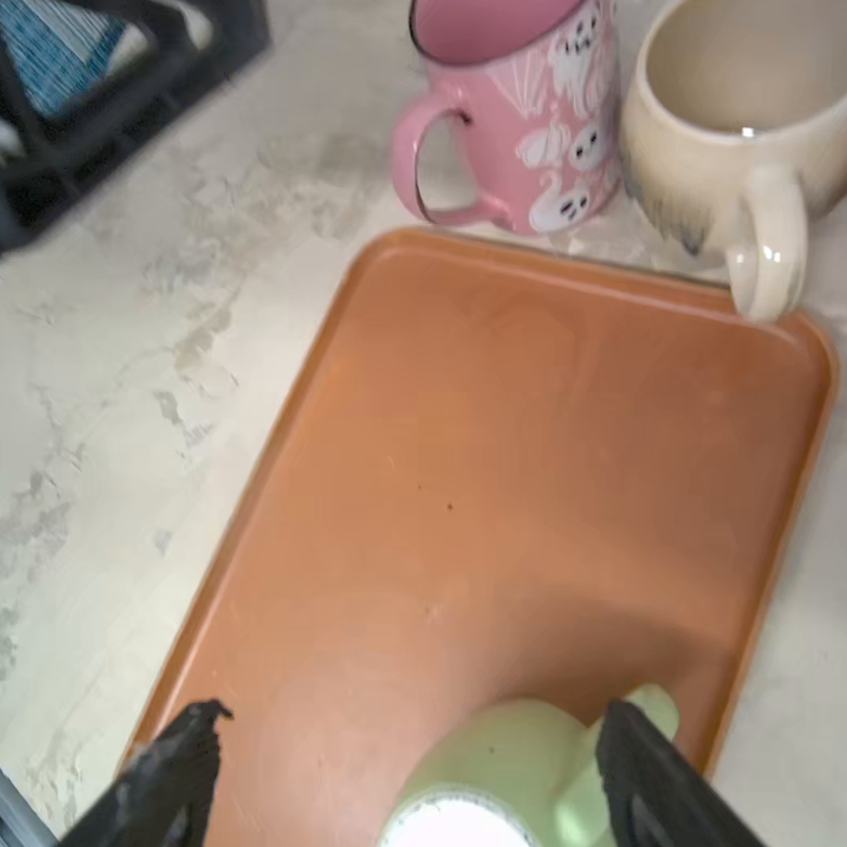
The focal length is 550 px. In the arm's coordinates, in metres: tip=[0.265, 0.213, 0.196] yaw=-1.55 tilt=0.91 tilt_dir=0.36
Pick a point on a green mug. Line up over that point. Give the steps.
Green mug: pixel (481, 751)
Where the gripper would land: (556, 687)
Gap right in the image ≈ -0.013 m
Gap up in the image ≈ -0.014 m
Image right, in the arm's axes = (cos(yaw), sin(yaw)) = (cos(-1.55), sin(-1.55)) = (0.021, -1.000)
Image up, in the arm's axes = (-sin(yaw), cos(yaw)) = (1.000, 0.021)
Move = gap right · image right + gap up · image up = -0.013 · (0.021, -1.000) + (-0.014) · (1.000, 0.021) = (-0.014, 0.013) m
Goal = tip + move = (0.265, 0.213) + (-0.014, 0.013) = (0.251, 0.226) m
Length of the move = √((-0.014)² + 0.013²) = 0.019 m
Lined up already (within 0.02 m)? 0.019 < 0.02, so yes
